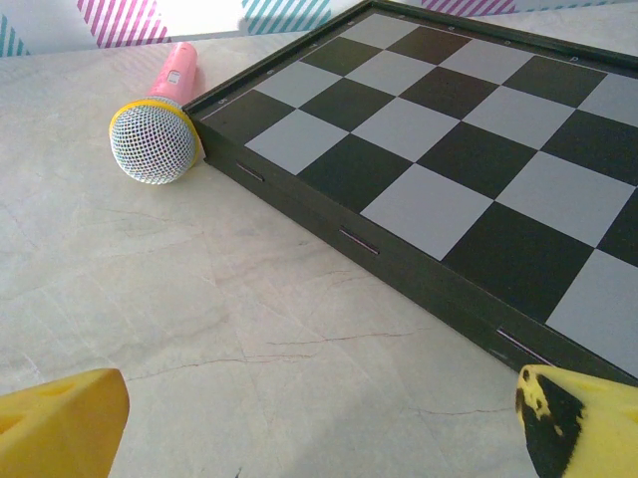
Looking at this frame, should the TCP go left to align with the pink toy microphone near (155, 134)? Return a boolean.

True

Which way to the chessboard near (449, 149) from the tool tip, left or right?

Going by the photo, right.

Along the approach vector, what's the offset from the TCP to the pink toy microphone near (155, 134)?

Estimated 16 cm.

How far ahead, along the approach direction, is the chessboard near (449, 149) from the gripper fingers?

About 12 cm along the axis.

